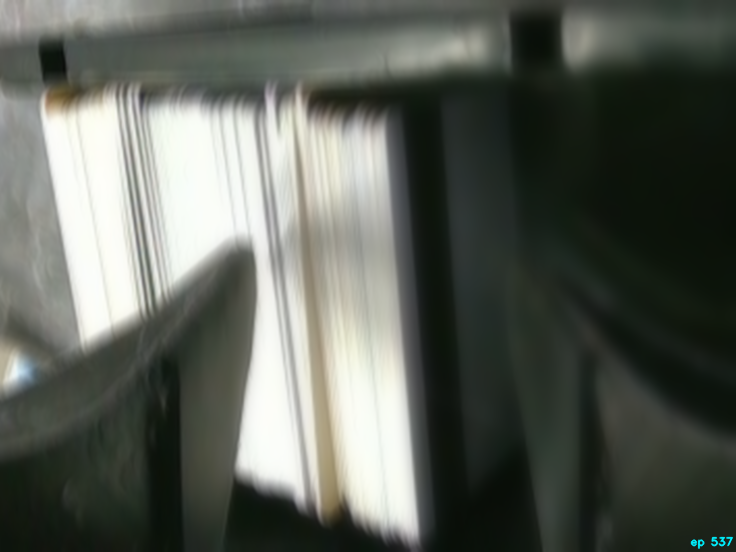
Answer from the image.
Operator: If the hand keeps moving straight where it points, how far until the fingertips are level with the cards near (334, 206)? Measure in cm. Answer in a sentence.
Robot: The forward distance from the fingertips along the tool axis to the cards near (334, 206) is 1 cm.
